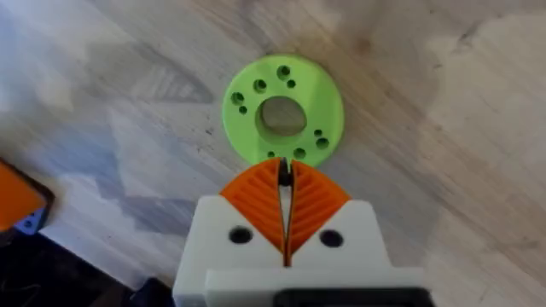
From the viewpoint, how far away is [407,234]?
10.87 inches

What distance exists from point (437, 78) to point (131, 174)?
274mm

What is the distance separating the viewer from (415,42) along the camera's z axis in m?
0.208

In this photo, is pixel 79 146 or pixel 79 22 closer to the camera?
pixel 79 22

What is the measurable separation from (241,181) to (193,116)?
11.5cm

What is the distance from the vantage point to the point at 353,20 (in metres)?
0.208

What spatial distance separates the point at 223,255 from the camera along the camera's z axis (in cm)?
12.6

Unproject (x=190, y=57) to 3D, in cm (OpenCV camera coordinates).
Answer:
(-6.6, -7.0, 23.9)

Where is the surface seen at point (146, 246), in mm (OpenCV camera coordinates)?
(-141, 105, 338)

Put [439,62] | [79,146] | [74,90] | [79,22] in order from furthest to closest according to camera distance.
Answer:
[79,146]
[74,90]
[79,22]
[439,62]

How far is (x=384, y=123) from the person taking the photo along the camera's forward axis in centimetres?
23.6

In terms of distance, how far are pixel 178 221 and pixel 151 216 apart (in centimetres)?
2.9

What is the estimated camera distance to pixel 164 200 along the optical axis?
30.7 centimetres

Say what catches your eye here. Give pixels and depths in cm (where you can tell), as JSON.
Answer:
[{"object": "lime green disc", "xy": [283, 108], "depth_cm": 24.0}, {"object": "thin dark screw", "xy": [286, 170]}]

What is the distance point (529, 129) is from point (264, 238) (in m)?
0.210

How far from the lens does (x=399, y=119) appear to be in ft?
0.764

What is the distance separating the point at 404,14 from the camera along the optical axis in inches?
7.93

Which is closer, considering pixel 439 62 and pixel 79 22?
pixel 439 62
